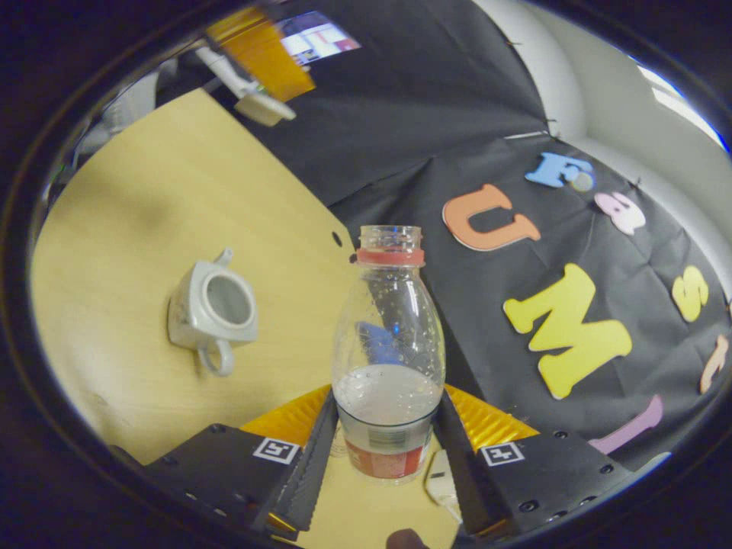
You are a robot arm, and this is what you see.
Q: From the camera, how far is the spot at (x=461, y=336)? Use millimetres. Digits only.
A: 626
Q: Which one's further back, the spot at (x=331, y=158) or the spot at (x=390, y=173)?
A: spot at (x=390, y=173)
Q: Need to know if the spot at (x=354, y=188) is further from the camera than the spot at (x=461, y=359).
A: Yes
